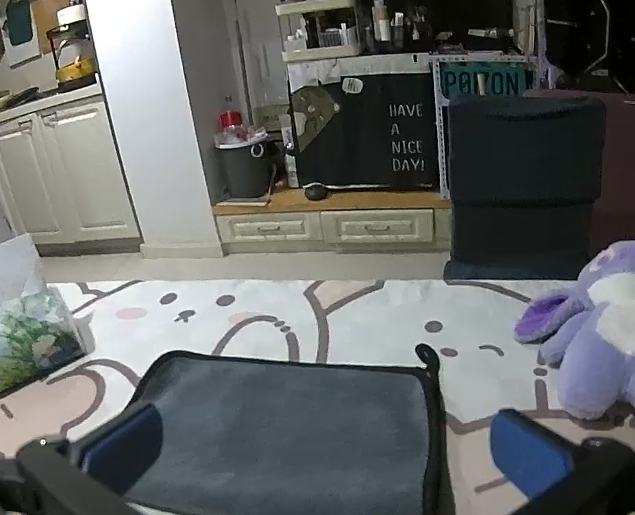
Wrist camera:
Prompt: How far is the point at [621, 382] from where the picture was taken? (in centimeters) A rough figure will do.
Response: Looks like 36 centimeters.

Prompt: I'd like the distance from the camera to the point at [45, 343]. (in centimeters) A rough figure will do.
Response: Roughly 53 centimeters from the viewpoint.

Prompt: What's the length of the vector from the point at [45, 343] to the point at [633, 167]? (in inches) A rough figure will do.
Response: Around 72 inches, point to point.

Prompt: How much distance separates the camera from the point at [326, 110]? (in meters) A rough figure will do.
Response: Looks like 2.08 meters.

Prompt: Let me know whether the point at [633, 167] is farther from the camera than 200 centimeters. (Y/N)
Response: N.

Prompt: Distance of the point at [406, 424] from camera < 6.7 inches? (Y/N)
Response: N.

